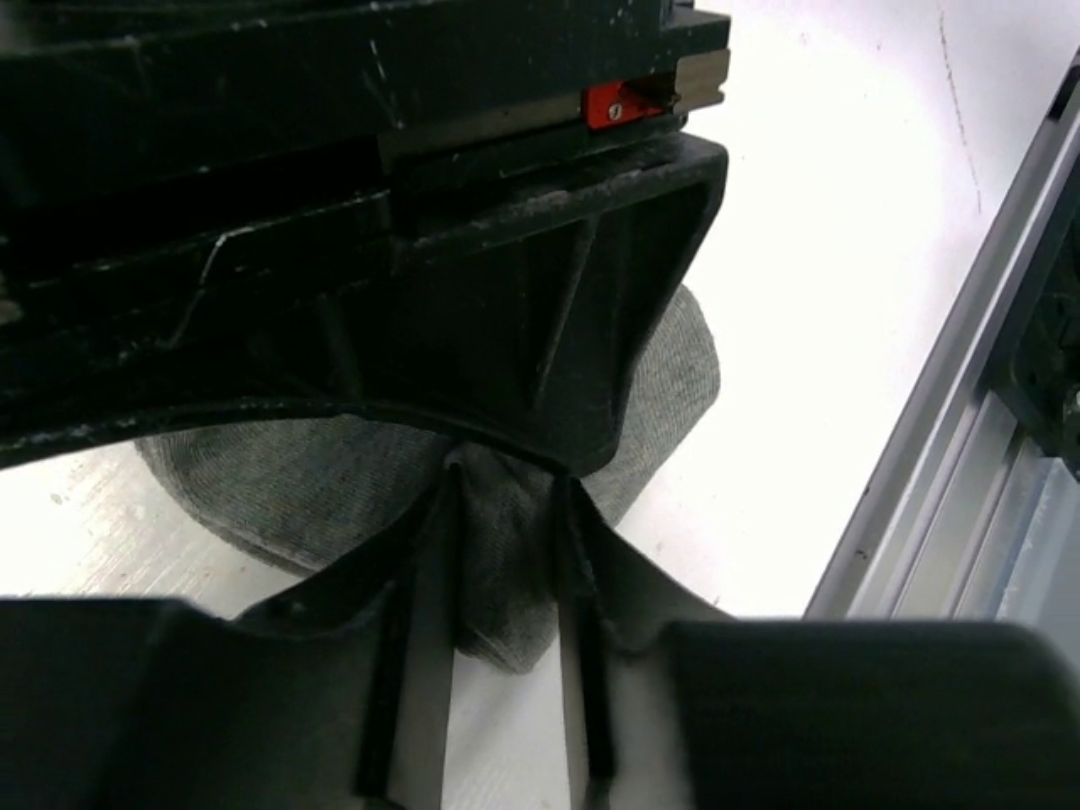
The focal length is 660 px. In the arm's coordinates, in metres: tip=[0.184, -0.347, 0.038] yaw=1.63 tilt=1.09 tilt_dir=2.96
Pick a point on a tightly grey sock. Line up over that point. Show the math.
Tightly grey sock: at (294, 490)
Going straight down, the gripper lands at: (511, 487)
Gap right in the image: about -0.044 m
Gap up in the image: about -0.002 m
Image right, in the arm's axes = (cos(yaw), sin(yaw)) = (cos(1.63), sin(1.63)) = (-0.059, 0.998)
Image up, in the arm's axes = (-sin(yaw), cos(yaw)) = (-0.998, -0.059)
Move = gap right * image right + gap up * image up = -0.044 * (-0.059, 0.998) + (-0.002) * (-0.998, -0.059) = (0.005, -0.044) m
Target = tip + move = (0.184, -0.347) + (0.005, -0.044) = (0.189, -0.391) m
Length of the move = sqrt(0.005^2 + (-0.044)^2) = 0.044 m
Lined up already (within 0.02 m)? 0.044 >= 0.02, so no
